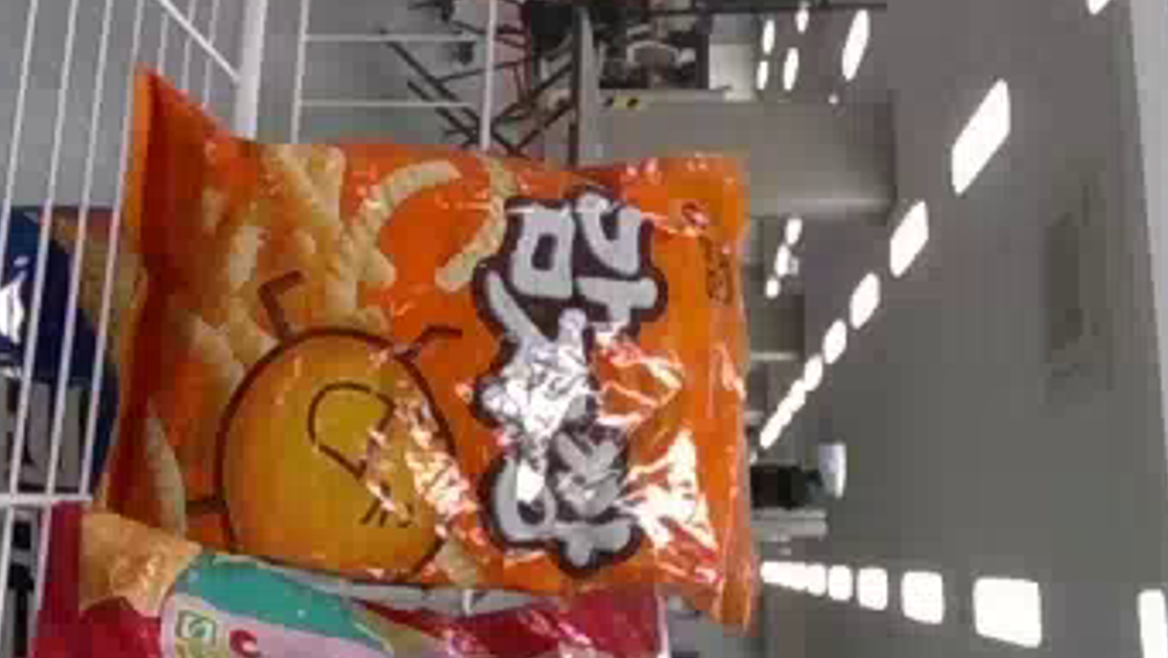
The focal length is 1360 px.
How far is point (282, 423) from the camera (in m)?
0.409
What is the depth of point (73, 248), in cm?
46.4
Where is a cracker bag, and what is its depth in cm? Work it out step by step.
Pixel: (429, 368)
Opposite edges: (139, 312), (741, 386)
Apparent size = √((741 - 139)² + (386 - 312)²) = 607 px
Actual size ≈ 21.0 cm
Distance from the camera = focal length × actual size / apparent size = 1360 × 21.0 / 607 = 47.1 cm
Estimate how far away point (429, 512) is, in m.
0.421
